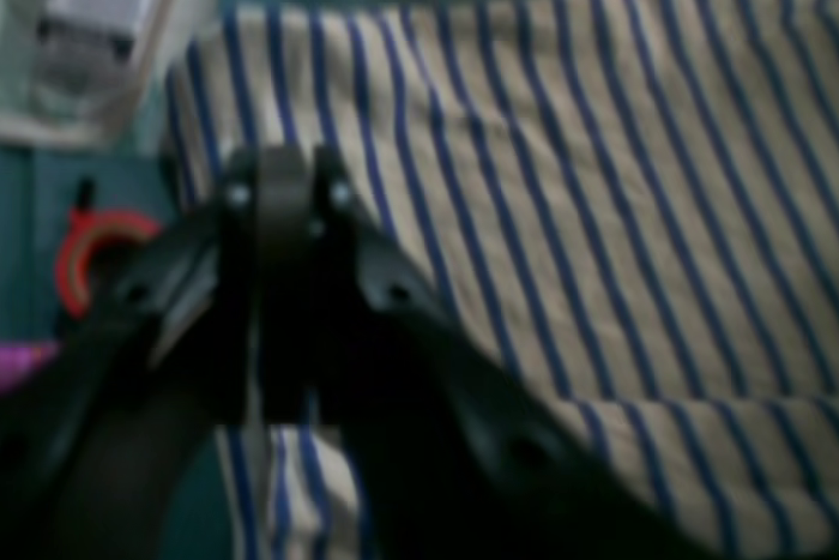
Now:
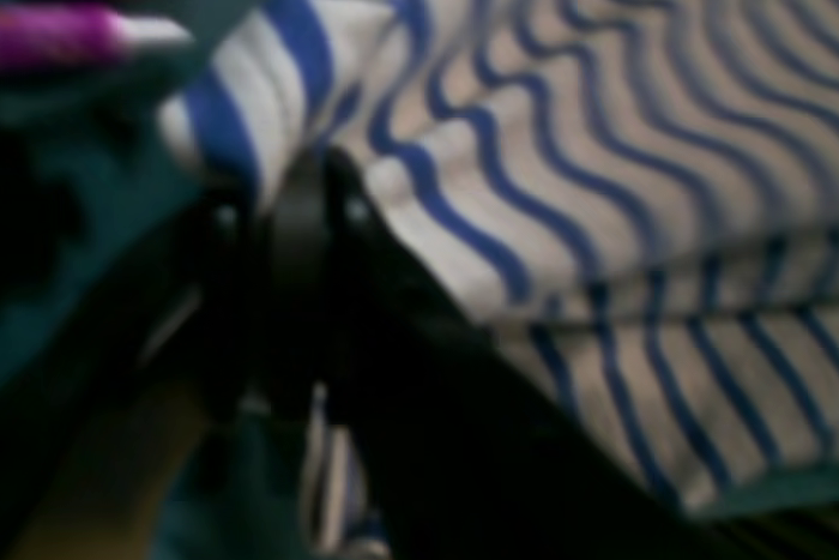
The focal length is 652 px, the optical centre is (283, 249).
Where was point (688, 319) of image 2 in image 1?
out of view
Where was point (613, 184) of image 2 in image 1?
hidden
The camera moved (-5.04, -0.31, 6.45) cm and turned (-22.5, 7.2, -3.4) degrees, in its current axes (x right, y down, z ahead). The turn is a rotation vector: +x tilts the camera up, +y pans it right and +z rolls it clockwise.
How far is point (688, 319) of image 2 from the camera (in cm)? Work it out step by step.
In image 1: out of view, so can't triangulate
Depth by eye ≈ 21.2 cm
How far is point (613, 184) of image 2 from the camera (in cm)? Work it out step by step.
In image 1: hidden, so can't triangulate
Depth by eye ≈ 18.7 cm
